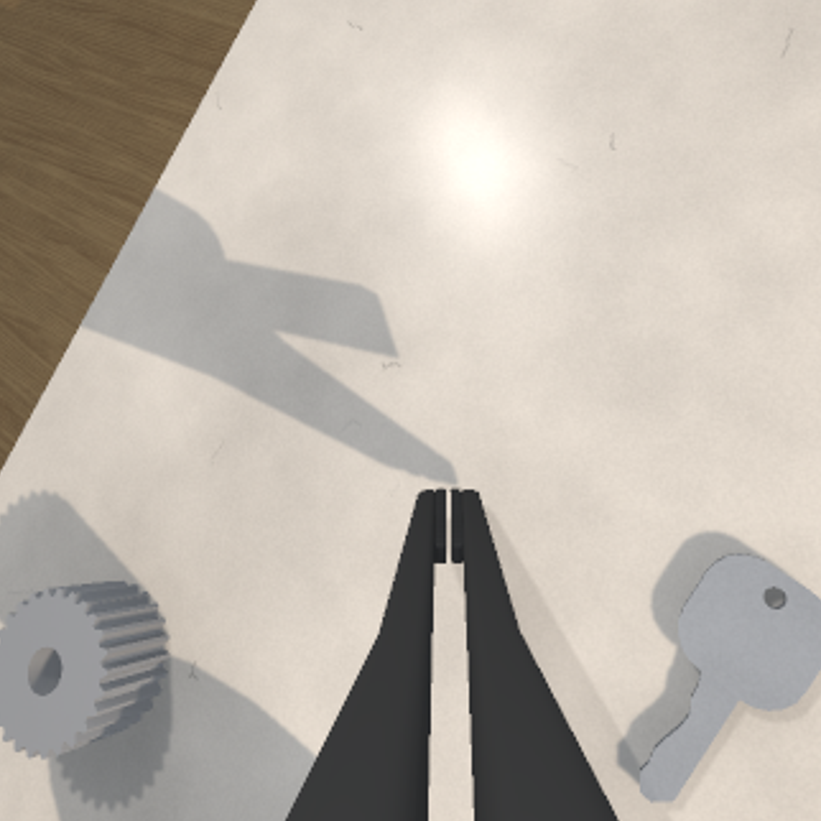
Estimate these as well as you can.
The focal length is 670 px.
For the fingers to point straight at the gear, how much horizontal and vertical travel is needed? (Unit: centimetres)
The lateral and vertical move bringing the gripper in line with the gear is 8.1 cm to the left and 4.0 cm down.

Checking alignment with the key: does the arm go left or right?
To center on the key, the arm must translate right.

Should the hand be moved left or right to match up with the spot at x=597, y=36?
Relative to the gripper, the spot at x=597, y=36 is on the right.

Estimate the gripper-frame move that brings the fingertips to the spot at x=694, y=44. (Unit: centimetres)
I can touch the spot at x=694, y=44 with my fingertips by moving 6.0 cm to the right, 10.1 cm up and 3.7 cm forward.

